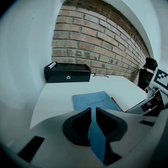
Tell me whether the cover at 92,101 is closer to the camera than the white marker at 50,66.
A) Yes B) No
A)
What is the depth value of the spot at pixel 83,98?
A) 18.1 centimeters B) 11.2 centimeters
A)
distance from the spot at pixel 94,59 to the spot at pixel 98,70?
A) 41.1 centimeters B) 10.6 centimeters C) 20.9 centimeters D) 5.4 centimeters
B)
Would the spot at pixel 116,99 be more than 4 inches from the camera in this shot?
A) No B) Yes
B)
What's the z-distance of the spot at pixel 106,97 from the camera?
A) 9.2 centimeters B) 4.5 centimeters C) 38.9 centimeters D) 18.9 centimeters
D)
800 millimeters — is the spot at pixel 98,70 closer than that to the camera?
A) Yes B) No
A)
